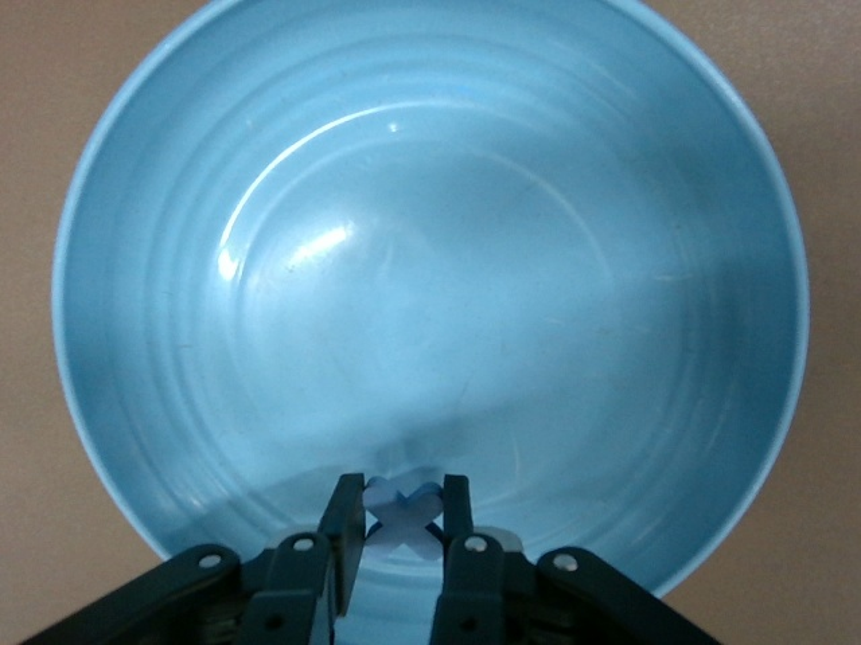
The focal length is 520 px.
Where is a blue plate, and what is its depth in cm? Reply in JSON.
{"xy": [162, 269], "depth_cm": 15.4}
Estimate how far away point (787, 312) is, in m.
0.132
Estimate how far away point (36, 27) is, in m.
0.149
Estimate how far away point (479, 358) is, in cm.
16.1
